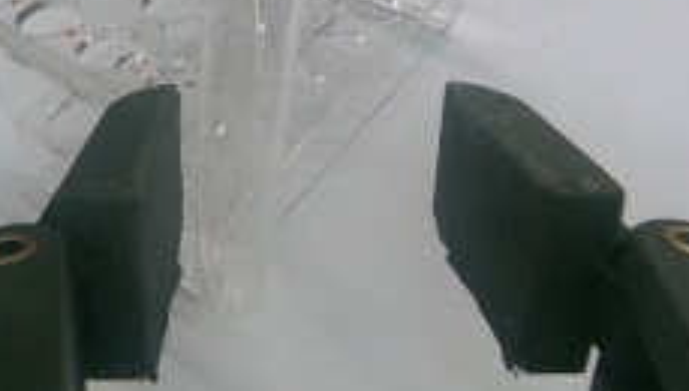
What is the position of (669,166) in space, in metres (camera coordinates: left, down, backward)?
(-0.109, -0.010, -0.236)

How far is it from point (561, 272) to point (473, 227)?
0.017m

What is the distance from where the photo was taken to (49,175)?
0.672 feet

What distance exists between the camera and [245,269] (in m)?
0.194

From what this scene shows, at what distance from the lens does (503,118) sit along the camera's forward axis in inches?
3.73

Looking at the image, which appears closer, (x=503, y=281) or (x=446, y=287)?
(x=503, y=281)

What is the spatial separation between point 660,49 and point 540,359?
22.5 cm

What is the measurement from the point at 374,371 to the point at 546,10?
0.589 ft

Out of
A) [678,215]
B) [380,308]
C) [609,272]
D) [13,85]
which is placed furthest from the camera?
[678,215]

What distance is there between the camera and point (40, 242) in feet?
0.229

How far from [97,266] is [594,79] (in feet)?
0.757

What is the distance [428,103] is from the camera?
248mm

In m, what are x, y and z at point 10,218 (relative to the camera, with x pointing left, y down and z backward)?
(0.112, 0.008, -0.207)

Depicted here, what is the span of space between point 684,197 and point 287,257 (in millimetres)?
132

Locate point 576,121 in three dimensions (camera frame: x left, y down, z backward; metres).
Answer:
(-0.083, -0.027, -0.247)

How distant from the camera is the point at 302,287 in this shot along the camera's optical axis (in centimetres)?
19.9

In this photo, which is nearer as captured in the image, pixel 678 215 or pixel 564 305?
pixel 564 305

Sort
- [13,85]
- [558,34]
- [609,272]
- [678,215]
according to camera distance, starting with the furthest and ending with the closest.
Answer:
[558,34], [678,215], [13,85], [609,272]

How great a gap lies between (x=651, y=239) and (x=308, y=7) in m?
0.118

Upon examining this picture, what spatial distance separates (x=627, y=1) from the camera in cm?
29.2

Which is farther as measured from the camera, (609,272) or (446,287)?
(446,287)

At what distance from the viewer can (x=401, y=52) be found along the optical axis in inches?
9.90

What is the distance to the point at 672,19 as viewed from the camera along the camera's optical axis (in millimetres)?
285
